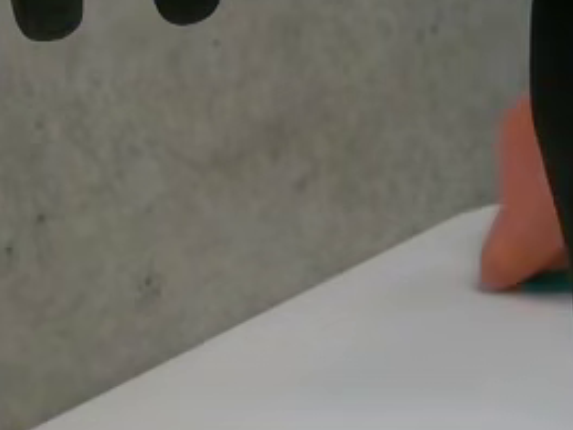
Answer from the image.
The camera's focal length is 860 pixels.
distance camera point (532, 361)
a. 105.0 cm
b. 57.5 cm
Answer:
b
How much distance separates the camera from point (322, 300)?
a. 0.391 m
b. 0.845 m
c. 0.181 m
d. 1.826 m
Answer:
b
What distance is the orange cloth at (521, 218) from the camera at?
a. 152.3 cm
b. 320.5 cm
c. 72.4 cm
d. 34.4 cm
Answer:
c
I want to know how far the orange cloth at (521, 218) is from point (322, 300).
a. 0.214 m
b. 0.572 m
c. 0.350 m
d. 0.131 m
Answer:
a
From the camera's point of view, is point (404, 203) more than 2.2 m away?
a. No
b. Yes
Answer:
a
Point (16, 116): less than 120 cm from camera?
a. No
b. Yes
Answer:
b
